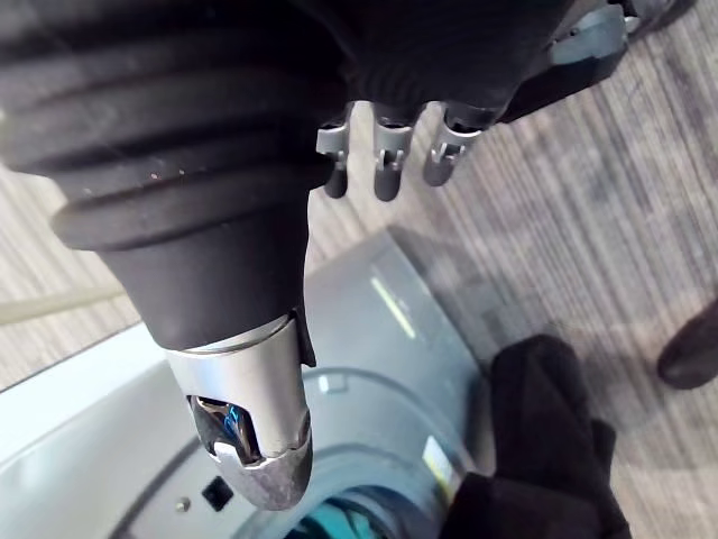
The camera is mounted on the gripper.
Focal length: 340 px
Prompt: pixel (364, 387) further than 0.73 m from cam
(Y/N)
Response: N

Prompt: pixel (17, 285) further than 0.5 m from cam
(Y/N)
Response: Y

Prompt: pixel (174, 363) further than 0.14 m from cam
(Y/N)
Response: N

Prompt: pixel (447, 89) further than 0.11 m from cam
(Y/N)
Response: N

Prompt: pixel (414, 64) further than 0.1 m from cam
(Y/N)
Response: N

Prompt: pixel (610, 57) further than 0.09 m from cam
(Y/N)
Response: Y

